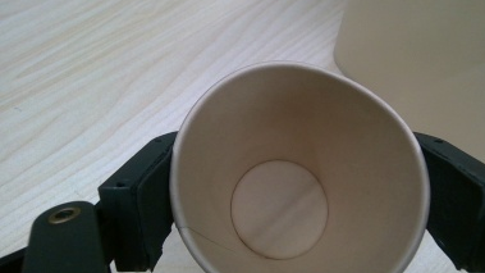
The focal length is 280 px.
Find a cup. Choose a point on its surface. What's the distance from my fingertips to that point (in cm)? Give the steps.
Where the fingertips would meet: at (295, 151), depth ~ 11.4 cm
Cup: at (300, 185), depth ~ 15.0 cm
Forward = object depth - fingertip depth = 15.0 - 11.4 = 3.6 cm
Right of the fingertips ~ 0.6 cm
Down from the fingertips ~ 2.0 cm
Straight-line distance = sqrt(forward**2 + right**2 + down**2) = sqrt(3.6**2 + 0.6**2 + 2.0**2) = 4.2 cm
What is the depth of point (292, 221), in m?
0.140
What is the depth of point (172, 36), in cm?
21.2
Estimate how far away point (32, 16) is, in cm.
21.7
